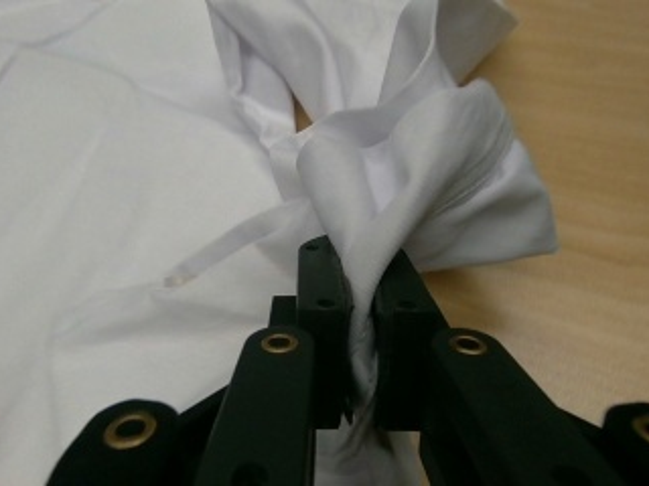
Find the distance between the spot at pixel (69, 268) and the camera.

roughly 17.6 centimeters

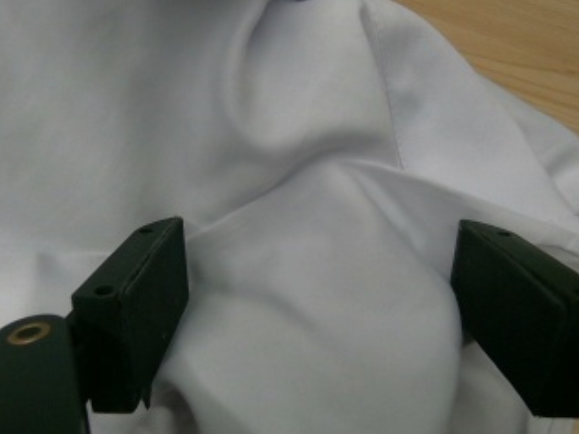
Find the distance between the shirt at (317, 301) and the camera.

roughly 9.5 centimeters

